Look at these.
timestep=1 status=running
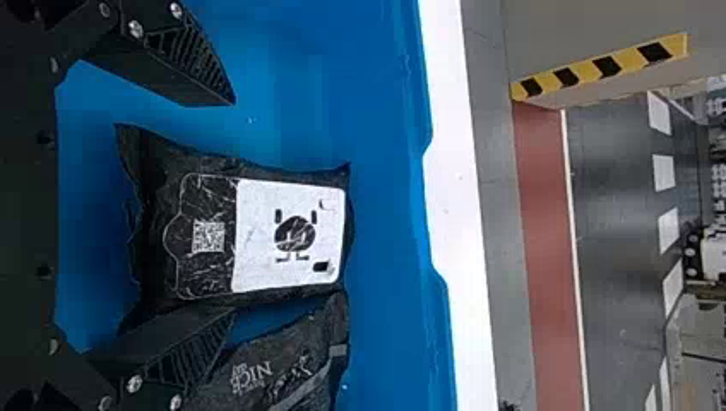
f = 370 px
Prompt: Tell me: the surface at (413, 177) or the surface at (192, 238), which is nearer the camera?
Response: surface at (192, 238)

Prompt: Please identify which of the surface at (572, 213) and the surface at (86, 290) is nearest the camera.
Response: surface at (86, 290)

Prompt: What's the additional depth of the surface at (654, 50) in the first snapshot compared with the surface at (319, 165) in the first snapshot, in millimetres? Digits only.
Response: 1429

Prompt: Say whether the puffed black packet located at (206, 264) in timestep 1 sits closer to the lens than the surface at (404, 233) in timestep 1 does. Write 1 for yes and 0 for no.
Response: 1

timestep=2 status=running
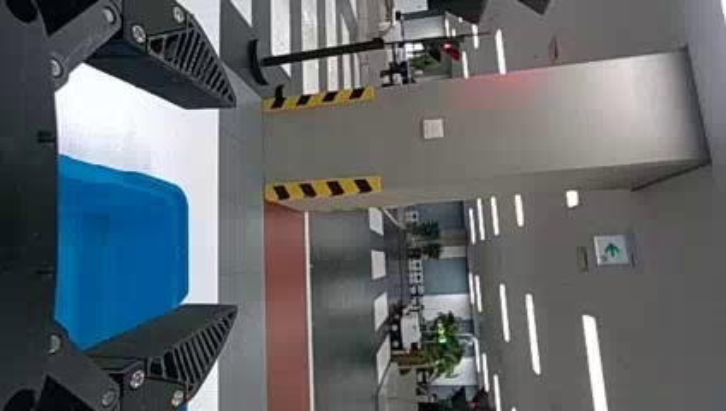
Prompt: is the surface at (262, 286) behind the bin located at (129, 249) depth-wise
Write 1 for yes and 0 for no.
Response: 1

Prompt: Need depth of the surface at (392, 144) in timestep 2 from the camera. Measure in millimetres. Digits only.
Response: 2423

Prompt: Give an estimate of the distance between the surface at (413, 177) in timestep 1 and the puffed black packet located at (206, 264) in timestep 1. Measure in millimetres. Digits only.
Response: 127

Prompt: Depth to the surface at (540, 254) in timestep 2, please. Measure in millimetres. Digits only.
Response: 5433

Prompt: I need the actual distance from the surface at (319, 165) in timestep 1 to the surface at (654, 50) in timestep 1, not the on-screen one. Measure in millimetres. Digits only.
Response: 2078

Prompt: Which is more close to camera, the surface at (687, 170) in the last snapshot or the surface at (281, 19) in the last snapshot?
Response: surface at (687, 170) in the last snapshot

